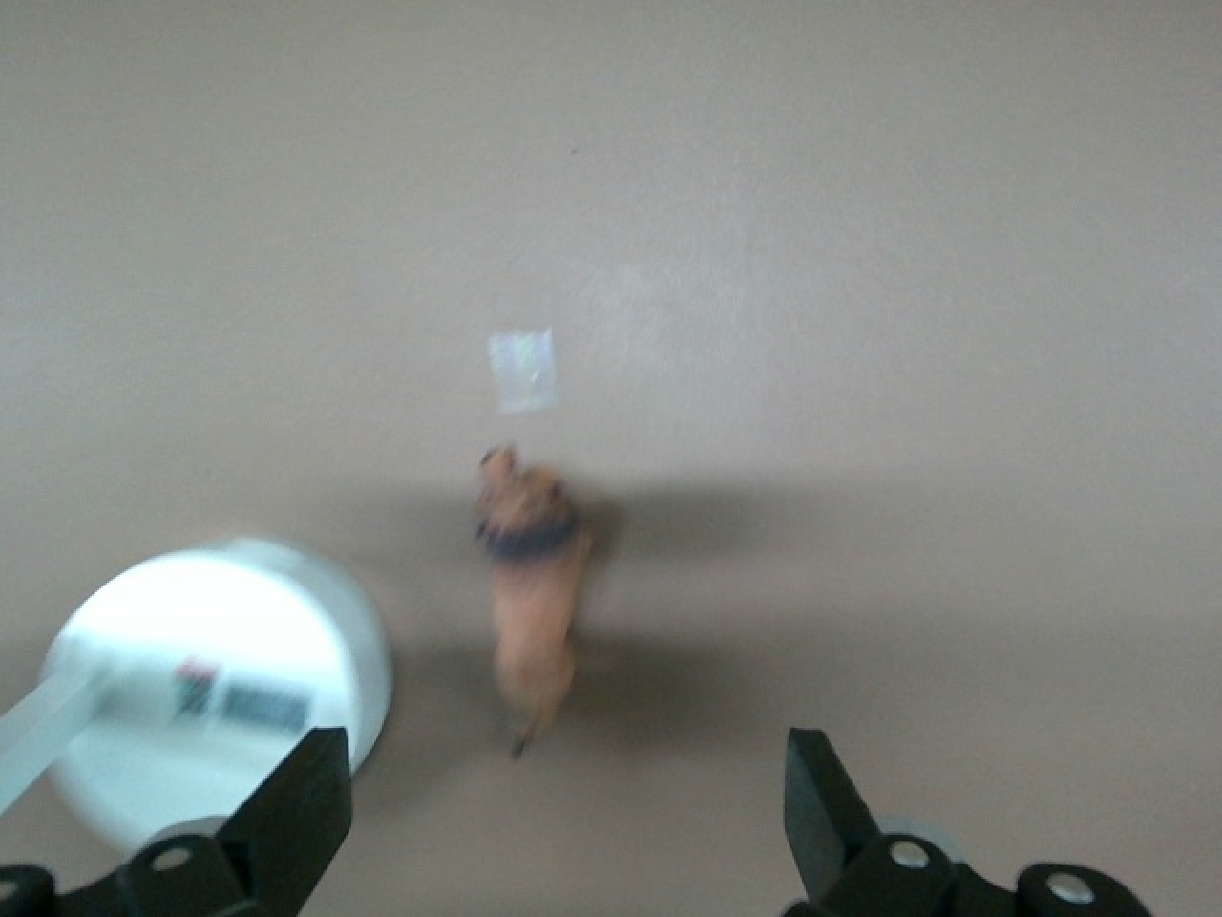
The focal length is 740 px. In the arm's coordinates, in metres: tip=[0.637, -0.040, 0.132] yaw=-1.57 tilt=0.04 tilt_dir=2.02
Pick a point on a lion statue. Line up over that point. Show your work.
Lion statue: at (529, 583)
Spot straight below the gripper: (604, 584)
Gap right in the picture ≈ -0.021 m
Gap up in the picture ≈ 0.016 m
Picture right, in the arm's axes = (cos(yaw), sin(yaw)) = (cos(-1.57), sin(-1.57)) = (0.001, -1.000)
Picture up, in the arm's axes = (-sin(yaw), cos(yaw)) = (1.000, 0.001)
Move = gap right × picture right + gap up × picture up = -0.021 × (0.001, -1.000) + 0.016 × (1.000, 0.001) = (0.016, 0.021) m
Target = tip + move = (0.637, -0.040) + (0.016, 0.021) = (0.653, -0.019) m
Distance to move = √(0.016² + 0.021²) = 0.026 m
Lined up to begin with (within 0.02 m)? 0.026 ≥ 0.02, so no
